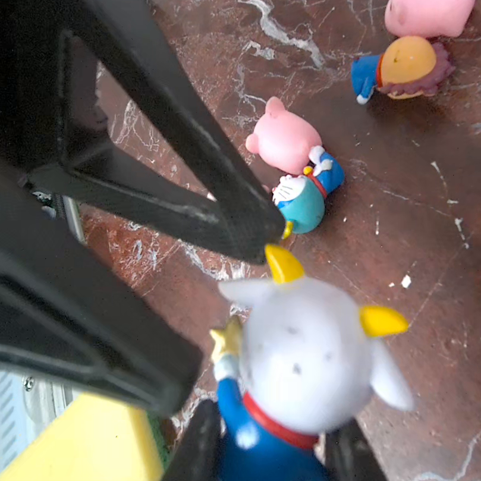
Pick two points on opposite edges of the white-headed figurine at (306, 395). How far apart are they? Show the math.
Real span: about 3.8 cm
Edges: (217, 400), (410, 390)
Span in the image = sqrt((410 - 217)^2 + (400 - 390)^2) = 193 px
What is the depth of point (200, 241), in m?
0.101
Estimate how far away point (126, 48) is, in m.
0.082
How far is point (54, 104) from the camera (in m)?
0.099
